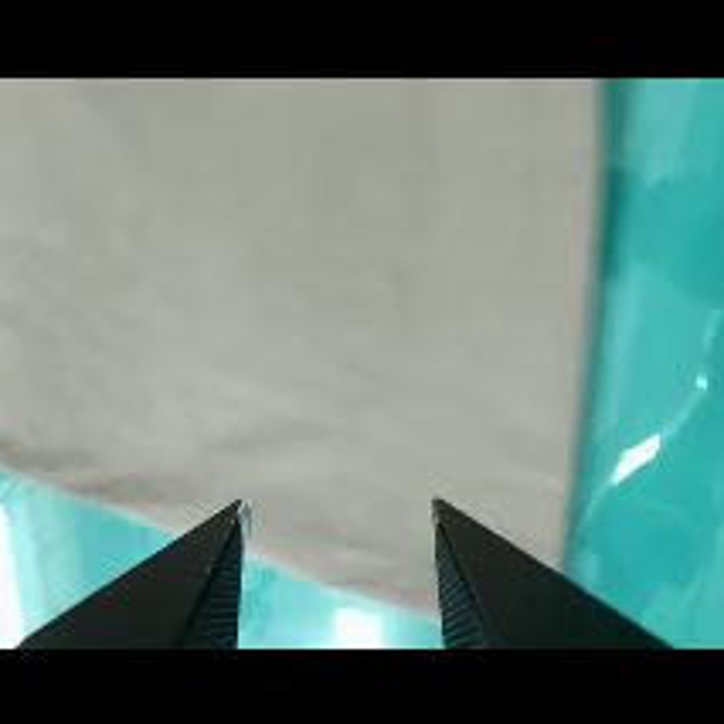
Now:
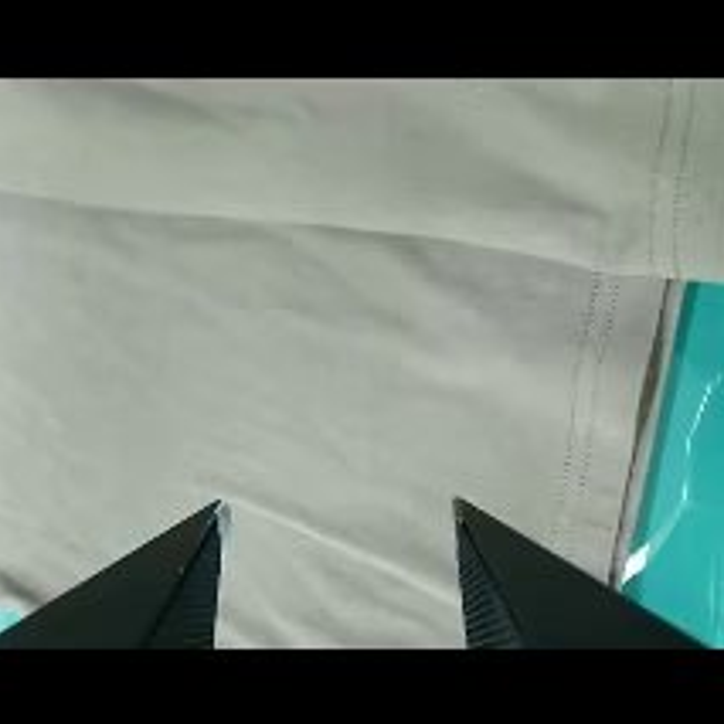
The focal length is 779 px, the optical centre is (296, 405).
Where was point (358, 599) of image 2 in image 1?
[317, 533]
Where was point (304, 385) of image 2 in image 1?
[253, 326]
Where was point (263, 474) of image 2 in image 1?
[219, 414]
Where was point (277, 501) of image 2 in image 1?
[234, 440]
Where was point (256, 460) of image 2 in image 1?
[212, 400]
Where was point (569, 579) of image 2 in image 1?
on the gripper
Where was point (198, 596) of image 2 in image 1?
on the gripper
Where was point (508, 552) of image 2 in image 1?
on the gripper
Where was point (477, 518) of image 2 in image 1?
on the gripper
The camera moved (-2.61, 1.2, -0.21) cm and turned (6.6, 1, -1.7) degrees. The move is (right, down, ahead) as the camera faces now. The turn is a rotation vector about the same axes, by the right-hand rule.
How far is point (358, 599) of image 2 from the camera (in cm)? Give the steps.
In image 1: (317, 533)
Lens distortion: small
Without the rotation = (317, 533) rotated by (-6.6, -1, 1.7) degrees = (298, 628)
Shift in x = 298 - 358 = -60 px
Pixels from centre = 298 - 296 = 2 px
Depth = (focal length · move right - pixels from centre · move ahead) / shift = (779 · (-2.61) - 2 · (-0.21)) / (-60) = (-2033.19 - (-0.42)) / (-60) = -2032.77 / (-60) = 33.9 cm
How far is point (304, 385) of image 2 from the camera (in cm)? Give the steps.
In image 1: (253, 326)
Lens distortion: small
Without the rotation = (253, 326) rotated by (-6.6, -1, 1.7) degrees = (241, 415)
Shift in x = 241 - 304 = -63 px
Pixels from centre = 241 - 296 = -55 px
Depth = (focal length · move right - pixels from centre · move ahead) / shift = (779 · (-2.61) - (-55) · (-0.21)) / (-63) = (-2033.19 - 11.55) / (-63) = -2044.74 / (-63) = 32.5 cm
